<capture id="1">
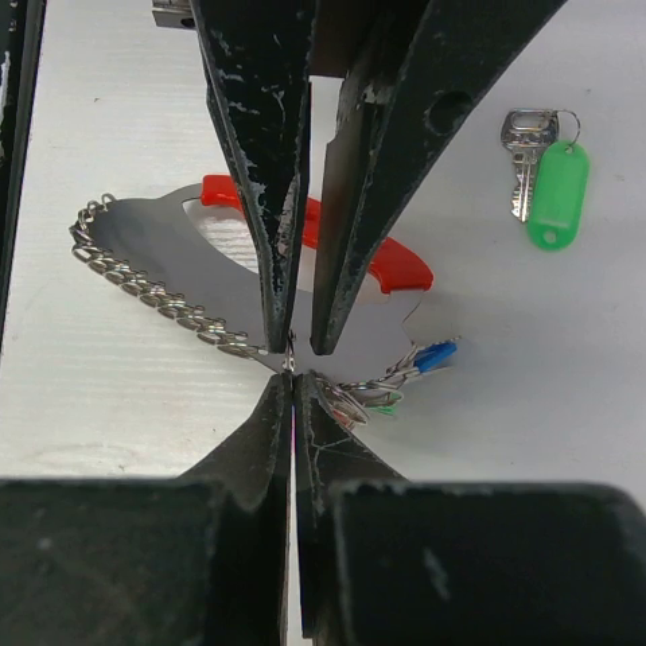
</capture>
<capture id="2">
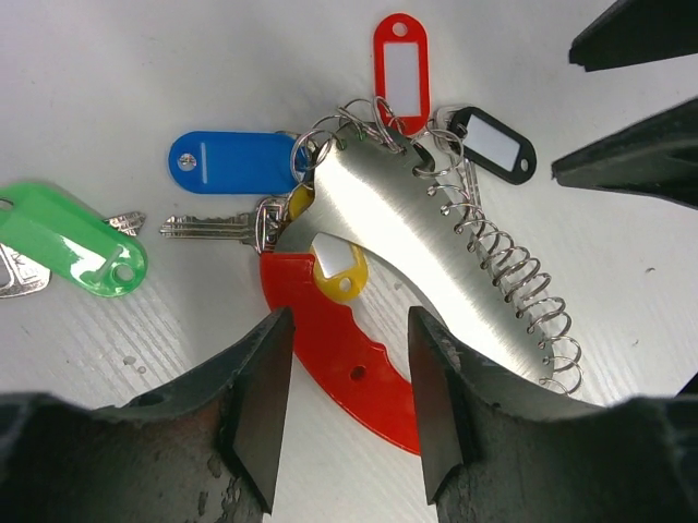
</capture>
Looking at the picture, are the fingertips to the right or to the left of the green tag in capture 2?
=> right
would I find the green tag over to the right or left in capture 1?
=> right
